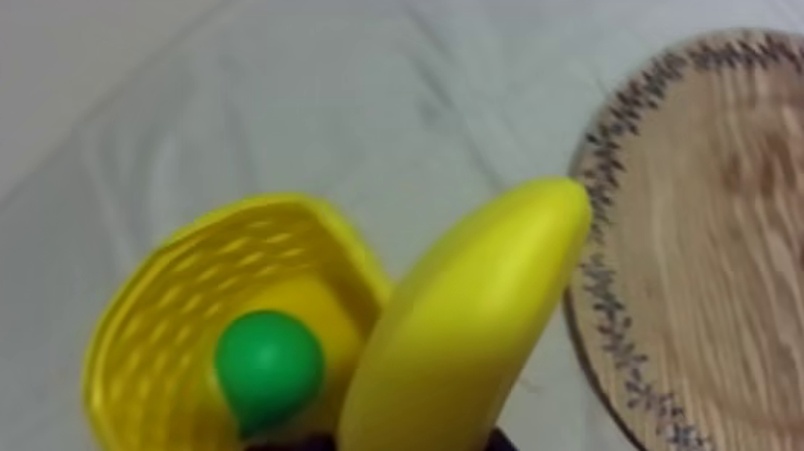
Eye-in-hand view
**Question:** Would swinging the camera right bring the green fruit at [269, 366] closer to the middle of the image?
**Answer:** No.

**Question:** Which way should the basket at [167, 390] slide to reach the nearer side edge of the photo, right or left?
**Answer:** Left.

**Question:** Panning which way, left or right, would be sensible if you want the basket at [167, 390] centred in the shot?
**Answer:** Left.

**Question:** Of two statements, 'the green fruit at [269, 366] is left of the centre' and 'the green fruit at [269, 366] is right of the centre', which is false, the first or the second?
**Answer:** The second.

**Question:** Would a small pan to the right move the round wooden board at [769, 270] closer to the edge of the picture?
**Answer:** No.

